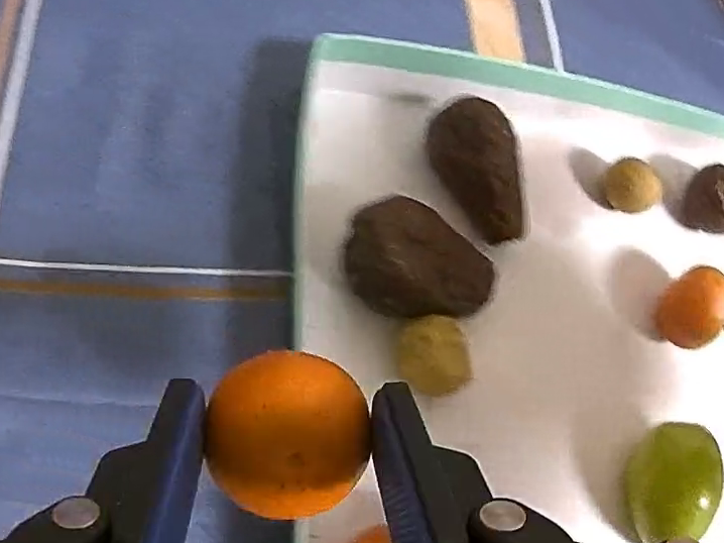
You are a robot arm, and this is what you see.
The small round yellow-green fruit at <430, 353> is roughly 1 inch across.
Of the two, the small round yellow-green fruit at <430, 353> and the orange at <289, 422>, the one nearest the camera is the orange.
